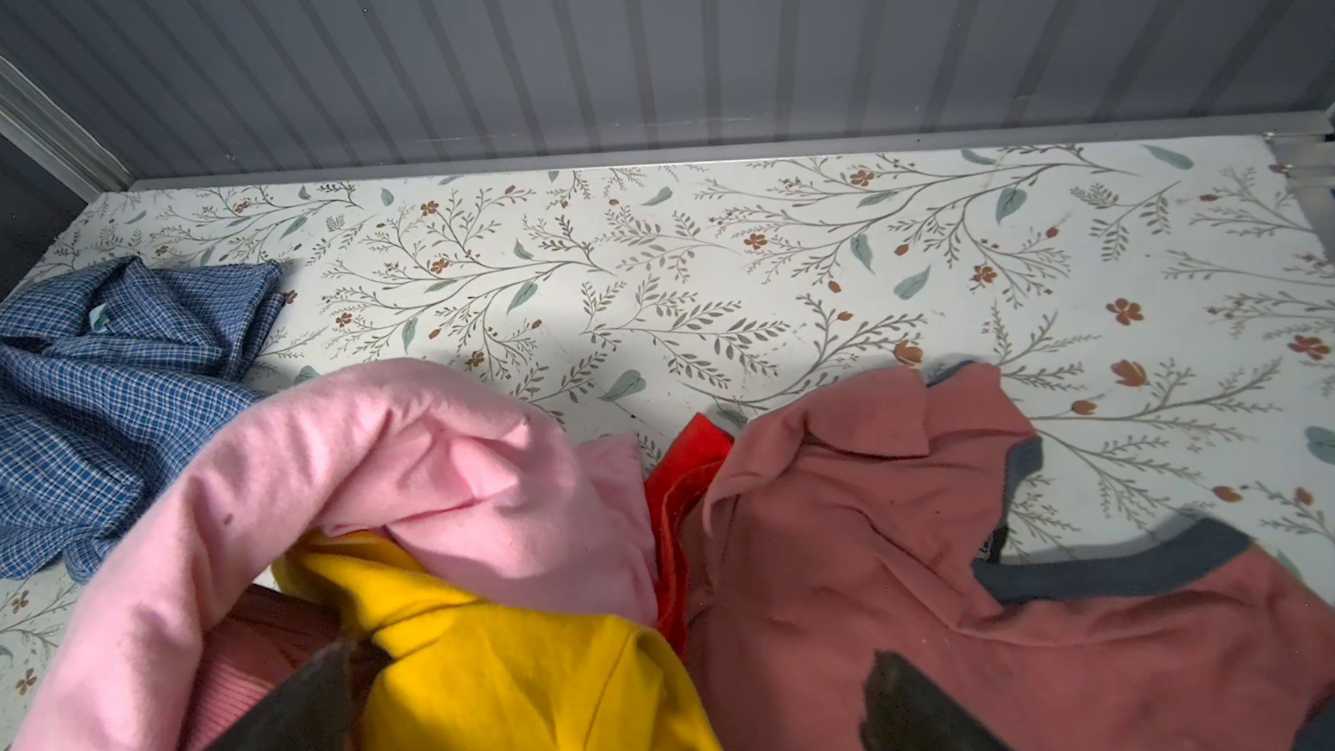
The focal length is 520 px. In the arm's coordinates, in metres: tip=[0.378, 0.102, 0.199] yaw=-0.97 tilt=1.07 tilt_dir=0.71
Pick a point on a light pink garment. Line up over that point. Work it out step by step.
Light pink garment: at (389, 443)
Going straight down, the gripper lands at: (653, 708)
Offset right in the picture ≈ -0.091 m
Offset up in the picture ≈ 0.080 m
Picture right, in the arm's axes = (cos(yaw), sin(yaw)) = (cos(-0.97), sin(-0.97)) = (0.565, -0.825)
Picture up, in the arm's axes = (-sin(yaw), cos(yaw)) = (0.825, 0.565)
Move = offset right × picture right + offset up × picture up = -0.091 × (0.565, -0.825) + 0.080 × (0.825, 0.565) = (0.015, 0.120) m
New position = tip + move = (0.378, 0.102) + (0.015, 0.120) = (0.393, 0.222) m
Length of the move = √(0.015² + 0.120²) = 0.121 m
Already lined up (within 0.02 m)? 0.121 ≥ 0.02, so no
